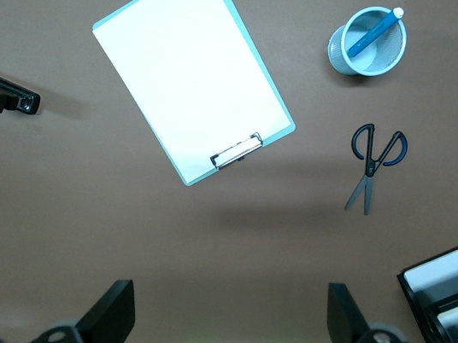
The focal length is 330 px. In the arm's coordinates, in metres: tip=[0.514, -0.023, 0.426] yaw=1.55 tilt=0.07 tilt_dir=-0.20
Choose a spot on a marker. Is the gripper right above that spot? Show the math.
Marker: at (375, 33)
Spot straight below the gripper: (250, 159)
Gap right in the picture ≈ 0.179 m
Gap up in the picture ≈ 0.190 m
Picture right, in the arm's axes = (cos(yaw), sin(yaw)) = (cos(1.55), sin(1.55)) = (0.021, 1.000)
Picture up, in the arm's axes = (-sin(yaw), cos(yaw)) = (-1.000, 0.021)
Move = gap right × picture right + gap up × picture up = 0.179 × (0.021, 1.000) + 0.190 × (-1.000, 0.021) = (-0.186, 0.183) m
Target = tip + move = (0.514, -0.023) + (-0.186, 0.183) = (0.328, 0.160) m
Distance to move = √((-0.186)² + 0.183²) = 0.261 m
Lined up (within 0.02 m)? 0.261 ≥ 0.02, so no
